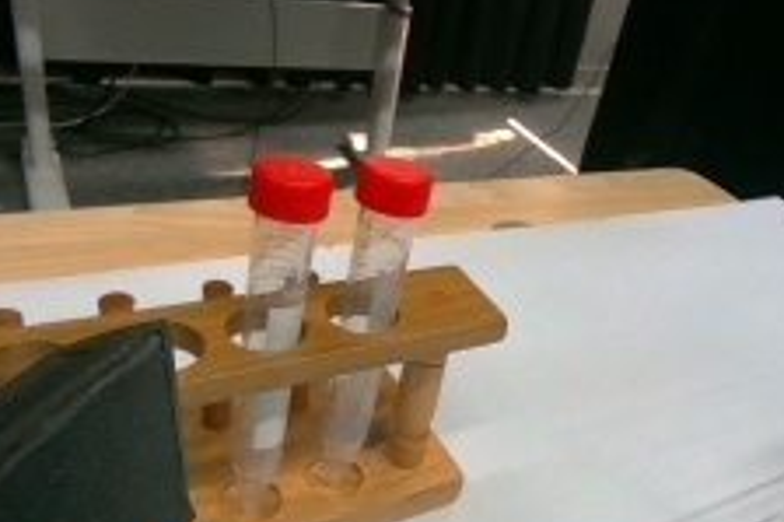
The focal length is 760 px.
The estimated width of the bright red cap at column 288, row 194 is 2.0 centimetres.
The z-distance from the camera to the bright red cap at column 288, row 194 is 19.0 centimetres.
